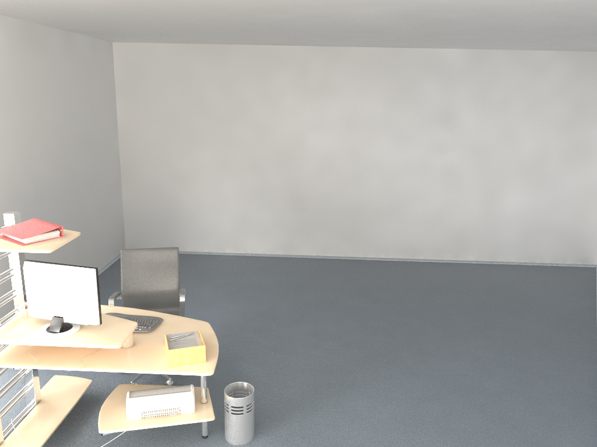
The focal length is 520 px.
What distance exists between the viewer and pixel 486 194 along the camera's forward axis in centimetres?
736

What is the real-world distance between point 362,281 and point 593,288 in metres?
2.99

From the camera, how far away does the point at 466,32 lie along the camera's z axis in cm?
513

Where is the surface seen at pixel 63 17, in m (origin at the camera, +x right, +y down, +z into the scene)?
(-2.12, -1.86, 4.67)

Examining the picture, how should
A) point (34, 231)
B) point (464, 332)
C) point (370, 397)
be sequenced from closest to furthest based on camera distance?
point (34, 231) → point (370, 397) → point (464, 332)

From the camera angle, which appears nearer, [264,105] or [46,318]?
[46,318]

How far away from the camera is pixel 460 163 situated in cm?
727

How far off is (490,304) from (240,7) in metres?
4.35

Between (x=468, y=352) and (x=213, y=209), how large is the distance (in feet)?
13.6

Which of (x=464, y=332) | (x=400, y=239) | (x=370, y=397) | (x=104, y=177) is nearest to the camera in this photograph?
(x=370, y=397)

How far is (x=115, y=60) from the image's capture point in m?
7.11

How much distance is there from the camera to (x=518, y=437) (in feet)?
12.2

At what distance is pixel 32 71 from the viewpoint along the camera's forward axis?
16.8ft

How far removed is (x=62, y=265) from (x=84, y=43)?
401 centimetres

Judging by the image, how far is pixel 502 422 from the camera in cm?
390

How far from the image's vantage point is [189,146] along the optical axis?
7.37 metres

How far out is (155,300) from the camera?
14.6ft

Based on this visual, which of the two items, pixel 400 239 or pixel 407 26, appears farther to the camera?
pixel 400 239

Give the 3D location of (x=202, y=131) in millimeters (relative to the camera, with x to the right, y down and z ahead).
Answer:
(-1363, -1305, 7303)

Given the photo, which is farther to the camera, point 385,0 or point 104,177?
point 104,177

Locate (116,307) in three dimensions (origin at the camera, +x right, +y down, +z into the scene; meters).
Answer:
(-1.41, 0.65, 4.02)

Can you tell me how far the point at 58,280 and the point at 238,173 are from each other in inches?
174

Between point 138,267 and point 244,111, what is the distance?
3.46 m
